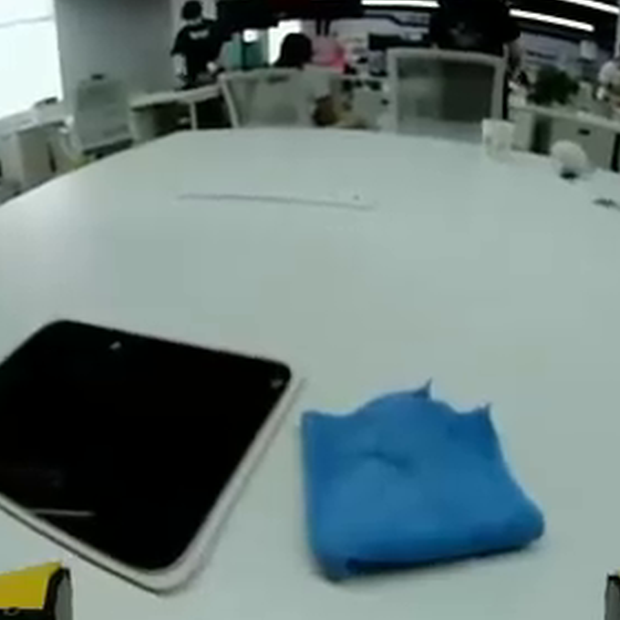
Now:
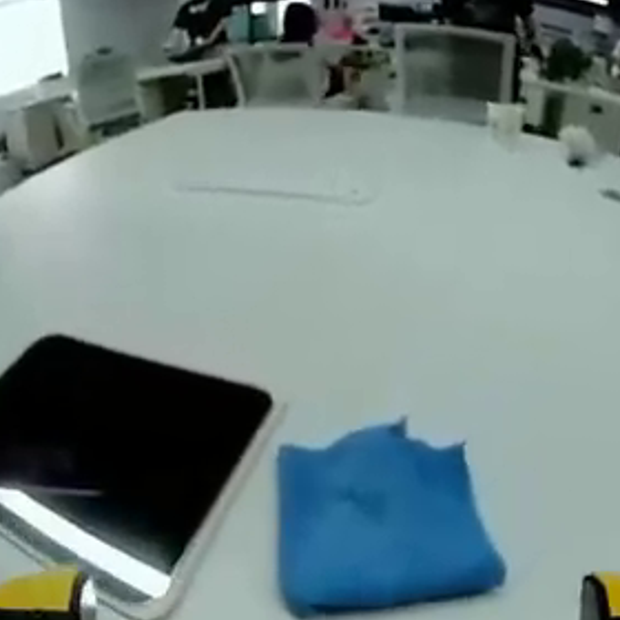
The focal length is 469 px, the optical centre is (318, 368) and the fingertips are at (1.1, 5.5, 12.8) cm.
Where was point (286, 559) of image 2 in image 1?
[316, 518]
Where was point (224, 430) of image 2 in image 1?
[240, 406]
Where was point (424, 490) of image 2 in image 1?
[453, 450]
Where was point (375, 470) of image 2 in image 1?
[402, 432]
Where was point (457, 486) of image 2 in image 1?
[485, 446]
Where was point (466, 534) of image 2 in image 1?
[499, 491]
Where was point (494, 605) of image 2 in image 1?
[531, 563]
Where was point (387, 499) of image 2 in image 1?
[416, 459]
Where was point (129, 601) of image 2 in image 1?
[146, 568]
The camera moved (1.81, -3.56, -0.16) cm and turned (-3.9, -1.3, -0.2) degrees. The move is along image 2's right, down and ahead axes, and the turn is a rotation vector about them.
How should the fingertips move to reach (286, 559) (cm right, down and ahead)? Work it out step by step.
In image 1: (316, 518)
Lens distortion: too large to triangulate
Depth by eye ≈ 20.3 cm
Right of the camera ≈ -1.5 cm
Down from the camera ≈ 8.8 cm
From the fingertips = (right, down, depth) - fingertips = (-1.5, 8.8, 20.3) - (1.1, 5.5, 12.8) = (-2.6, 3.3, 7.5) cm
Would the fingertips close on that exact spot? no
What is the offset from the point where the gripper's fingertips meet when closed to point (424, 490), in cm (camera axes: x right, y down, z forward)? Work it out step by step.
In image 1: (453, 450)
Lens distortion: small
With the camera's turn undone = (453, 450) rotated by (3.9, 1.3, 0.2) degrees = (463, 418)
Parallax in y = 418 - 490 = -72 px
Pixels from centre = 418 - 368 = 50 px
Depth = (focal length × move down - pixels from centre × move ahead) / parallax = (469 × (-3.56) - 50 × (-0.16)) / (-72) = (-1669.64 - (-8)) / (-72) = -1661.64 / (-72) = 23.1 cm
Right of the camera ≈ 5.4 cm
Down from the camera ≈ 6.3 cm
From the fingertips = (right, down, depth) - fingertips = (5.4, 6.3, 23.1) - (1.1, 5.5, 12.8) = (4.3, 0.8, 10.3) cm
Would the fingertips close on that exact spot? no
